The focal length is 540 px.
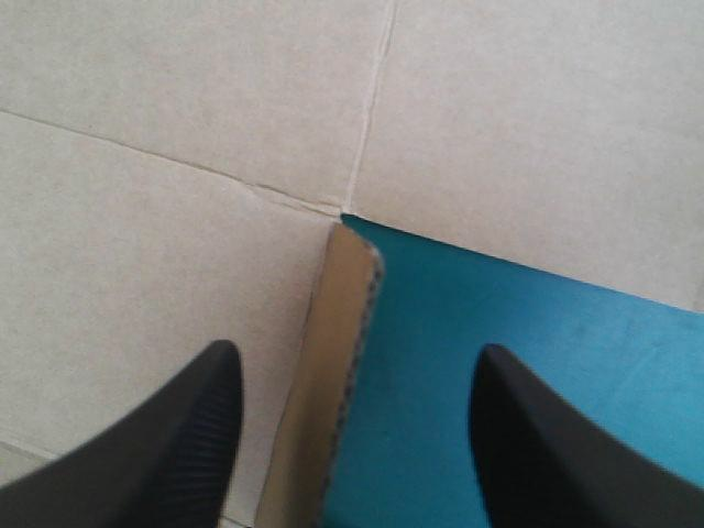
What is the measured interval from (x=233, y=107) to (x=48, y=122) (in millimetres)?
61

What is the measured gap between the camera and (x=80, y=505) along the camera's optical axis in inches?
2.44

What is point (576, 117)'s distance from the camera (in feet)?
0.478

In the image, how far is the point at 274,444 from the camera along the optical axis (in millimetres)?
177

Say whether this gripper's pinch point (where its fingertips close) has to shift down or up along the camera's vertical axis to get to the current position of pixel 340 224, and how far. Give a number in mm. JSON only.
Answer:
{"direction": "up", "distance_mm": 36}

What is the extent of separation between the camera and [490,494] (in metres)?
0.108

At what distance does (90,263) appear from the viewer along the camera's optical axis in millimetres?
177

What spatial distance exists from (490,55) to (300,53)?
0.052 metres

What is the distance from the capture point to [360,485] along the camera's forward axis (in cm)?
17.8

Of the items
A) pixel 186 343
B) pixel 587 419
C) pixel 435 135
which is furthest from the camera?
pixel 186 343

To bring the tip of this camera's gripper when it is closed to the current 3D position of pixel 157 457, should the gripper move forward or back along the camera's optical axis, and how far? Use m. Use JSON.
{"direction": "back", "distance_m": 0.047}

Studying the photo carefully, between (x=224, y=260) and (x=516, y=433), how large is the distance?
0.105m

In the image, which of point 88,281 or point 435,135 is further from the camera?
point 88,281

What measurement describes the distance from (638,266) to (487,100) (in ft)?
0.202

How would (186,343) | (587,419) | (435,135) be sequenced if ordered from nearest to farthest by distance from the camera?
1. (587,419)
2. (435,135)
3. (186,343)

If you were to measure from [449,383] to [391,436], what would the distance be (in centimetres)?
2.6

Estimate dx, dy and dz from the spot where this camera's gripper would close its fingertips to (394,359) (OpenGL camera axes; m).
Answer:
(0.012, -0.005, -0.045)

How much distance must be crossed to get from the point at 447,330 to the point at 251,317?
0.061 metres

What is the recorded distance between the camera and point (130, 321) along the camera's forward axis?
7.05 inches

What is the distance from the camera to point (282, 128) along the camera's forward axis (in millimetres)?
160

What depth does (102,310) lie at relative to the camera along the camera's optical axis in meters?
0.180

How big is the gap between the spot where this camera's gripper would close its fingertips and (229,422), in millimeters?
29

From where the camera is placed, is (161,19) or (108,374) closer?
(161,19)

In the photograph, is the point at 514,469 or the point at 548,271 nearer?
the point at 514,469

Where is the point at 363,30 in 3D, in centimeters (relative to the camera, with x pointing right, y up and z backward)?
(0.4, 5.8, -15.1)

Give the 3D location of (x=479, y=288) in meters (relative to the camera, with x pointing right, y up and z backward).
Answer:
(0.038, -0.015, -0.159)

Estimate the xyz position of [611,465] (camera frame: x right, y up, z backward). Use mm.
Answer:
(36, -31, -75)
